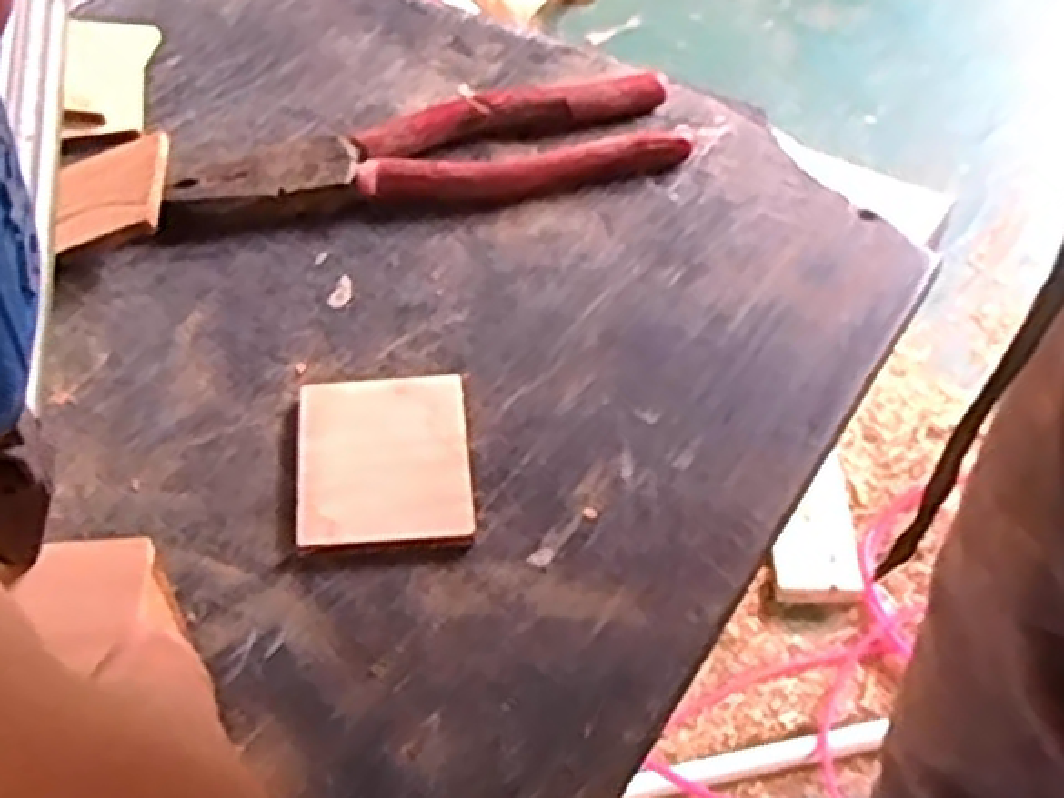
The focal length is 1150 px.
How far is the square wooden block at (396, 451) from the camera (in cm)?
34.3
